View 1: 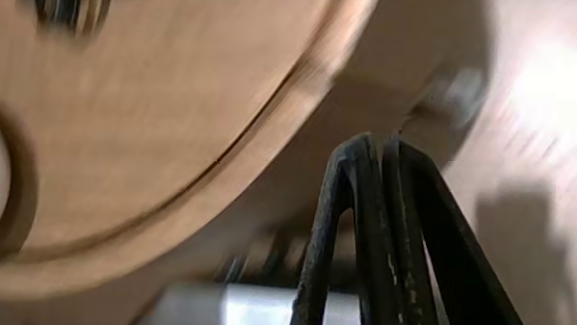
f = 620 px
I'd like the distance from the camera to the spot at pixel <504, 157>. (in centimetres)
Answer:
The spot at pixel <504, 157> is at a depth of 75.3 cm.
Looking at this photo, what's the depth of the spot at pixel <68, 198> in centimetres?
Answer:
The z-distance from the camera to the spot at pixel <68, 198> is 28.3 cm.
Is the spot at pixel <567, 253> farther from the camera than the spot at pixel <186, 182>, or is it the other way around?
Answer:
Between the spot at pixel <186, 182> and the spot at pixel <567, 253>, the one that lies farther from the camera is the spot at pixel <567, 253>.
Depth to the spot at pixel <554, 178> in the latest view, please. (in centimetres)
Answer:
Along the camera's viewing axis, the spot at pixel <554, 178> in the latest view is 73.0 cm out.
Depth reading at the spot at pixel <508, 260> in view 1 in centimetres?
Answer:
In camera coordinates, the spot at pixel <508, 260> in view 1 has a depth of 77.3 cm.
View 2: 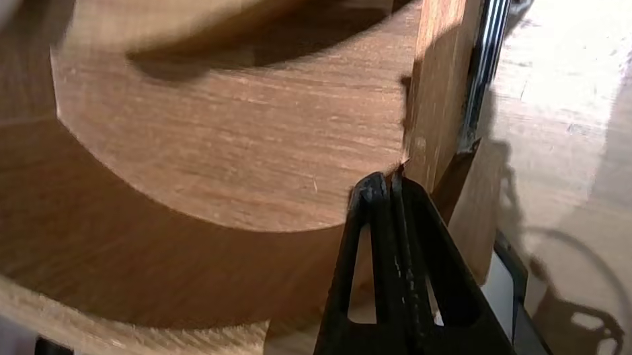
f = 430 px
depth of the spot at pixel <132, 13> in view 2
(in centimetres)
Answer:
The depth of the spot at pixel <132, 13> in view 2 is 14.3 cm.
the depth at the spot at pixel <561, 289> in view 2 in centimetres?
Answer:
Along the camera's viewing axis, the spot at pixel <561, 289> in view 2 is 70.8 cm out.
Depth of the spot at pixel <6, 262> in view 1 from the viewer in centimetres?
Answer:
The spot at pixel <6, 262> in view 1 appears at a camera distance of 29.5 cm.
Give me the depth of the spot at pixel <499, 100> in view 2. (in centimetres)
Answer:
The spot at pixel <499, 100> in view 2 has a depth from the camera of 69.4 cm.
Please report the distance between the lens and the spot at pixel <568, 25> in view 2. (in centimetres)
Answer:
The distance from the camera to the spot at pixel <568, 25> in view 2 is 63.0 cm.
